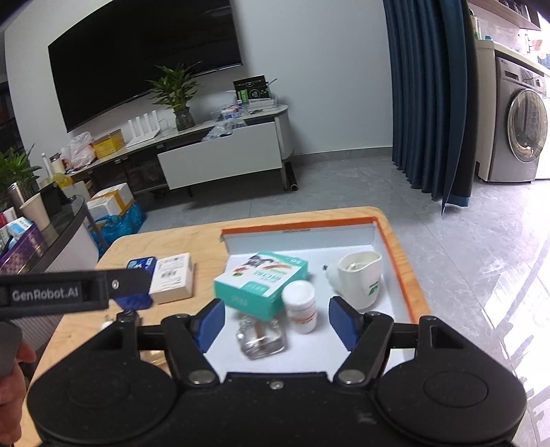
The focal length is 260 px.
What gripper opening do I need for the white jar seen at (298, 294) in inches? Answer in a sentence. The physical width of the white jar seen at (298, 294) comes out to 1.2 in.
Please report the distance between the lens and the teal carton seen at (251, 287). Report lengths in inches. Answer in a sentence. The distance from the camera to the teal carton seen at (251, 287) is 10.0 in.
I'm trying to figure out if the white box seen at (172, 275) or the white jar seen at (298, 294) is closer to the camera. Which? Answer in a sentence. Of the white box seen at (172, 275) and the white jar seen at (298, 294), the shallower in depth is the white jar.
